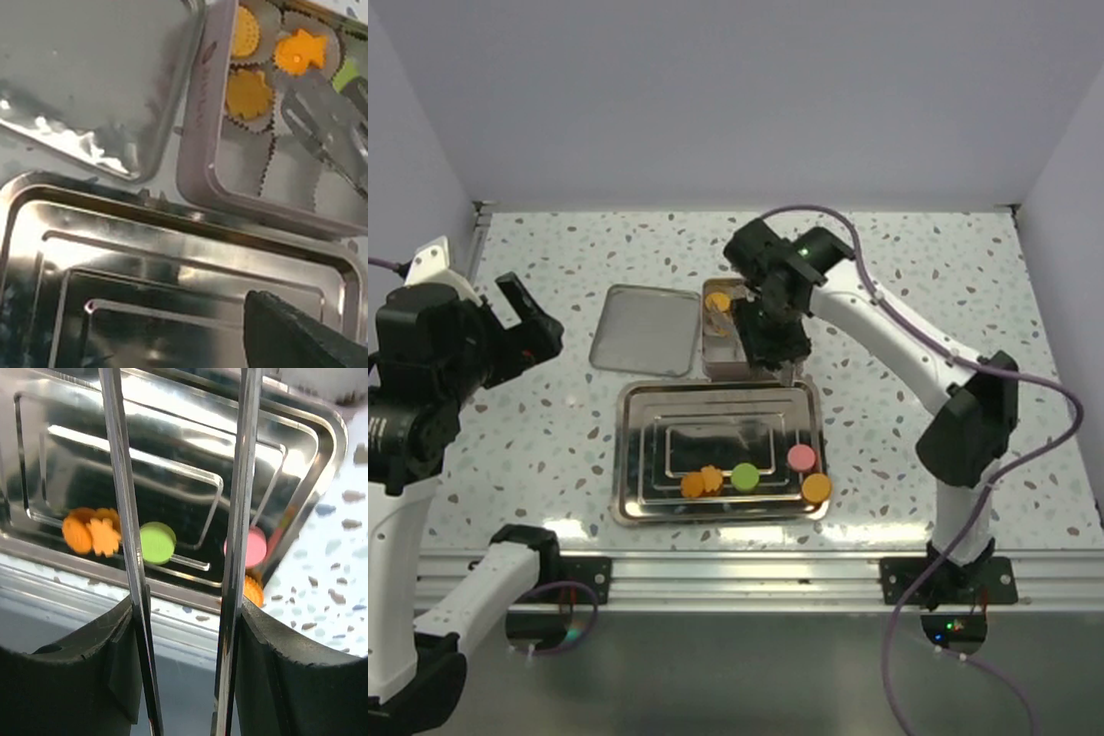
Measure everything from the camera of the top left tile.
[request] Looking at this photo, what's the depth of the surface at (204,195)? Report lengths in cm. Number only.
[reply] 52.2
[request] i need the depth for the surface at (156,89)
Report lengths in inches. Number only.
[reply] 21.5
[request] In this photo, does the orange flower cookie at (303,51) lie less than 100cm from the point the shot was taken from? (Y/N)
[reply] Y
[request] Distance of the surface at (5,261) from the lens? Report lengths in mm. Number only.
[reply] 456
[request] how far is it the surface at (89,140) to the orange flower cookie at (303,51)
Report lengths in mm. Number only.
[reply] 216
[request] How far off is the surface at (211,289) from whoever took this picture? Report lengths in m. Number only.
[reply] 0.540
